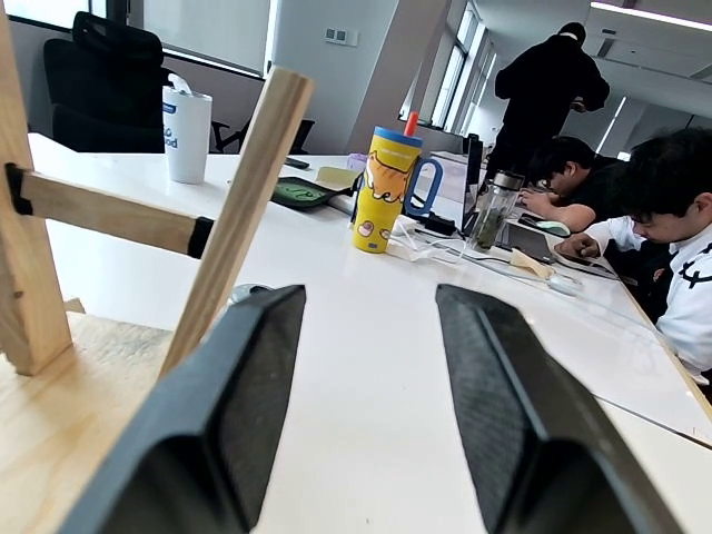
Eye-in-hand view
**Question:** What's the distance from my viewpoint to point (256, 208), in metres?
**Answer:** 0.194 m, roughly.

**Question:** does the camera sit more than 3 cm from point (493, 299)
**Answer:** Yes

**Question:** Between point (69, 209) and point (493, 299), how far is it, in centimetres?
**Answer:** ~22.8 cm

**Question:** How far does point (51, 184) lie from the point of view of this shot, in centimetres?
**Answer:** I'd estimate 18.5 cm.

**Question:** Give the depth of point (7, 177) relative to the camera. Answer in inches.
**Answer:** Estimated at 7.1 in.

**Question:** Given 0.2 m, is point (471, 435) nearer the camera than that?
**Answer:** Yes

